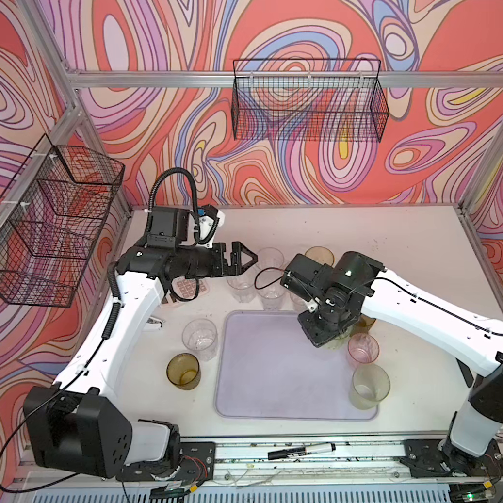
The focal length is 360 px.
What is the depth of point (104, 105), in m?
0.98
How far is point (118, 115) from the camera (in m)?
1.00
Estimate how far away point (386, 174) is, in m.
1.18
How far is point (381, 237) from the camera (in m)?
1.15
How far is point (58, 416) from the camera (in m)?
0.45
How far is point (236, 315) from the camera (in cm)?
96.4
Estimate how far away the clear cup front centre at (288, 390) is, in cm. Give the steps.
Edges: (275, 377), (302, 404)
True size ≈ 8.6 cm
Size in the image = √((302 - 275)² + (404 - 377)²) = 38 px
Depth = focal length · true size / size in the image = 360 · 8.6 / 38 = 81.5 cm
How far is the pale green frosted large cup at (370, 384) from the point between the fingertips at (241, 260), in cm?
42.2
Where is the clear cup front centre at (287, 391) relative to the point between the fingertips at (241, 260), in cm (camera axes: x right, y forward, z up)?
10.4, 5.6, -31.3
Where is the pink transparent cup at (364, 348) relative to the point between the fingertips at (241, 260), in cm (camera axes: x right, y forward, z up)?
29.6, 10.6, -22.4
